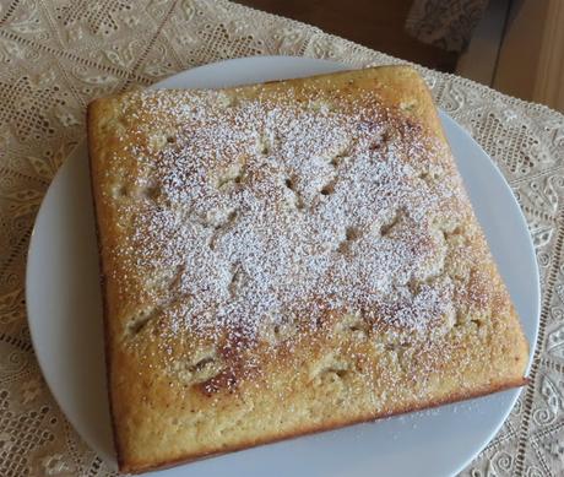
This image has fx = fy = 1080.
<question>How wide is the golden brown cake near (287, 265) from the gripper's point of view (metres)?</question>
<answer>0.205 m</answer>
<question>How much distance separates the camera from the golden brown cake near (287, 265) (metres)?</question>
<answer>0.561 m</answer>
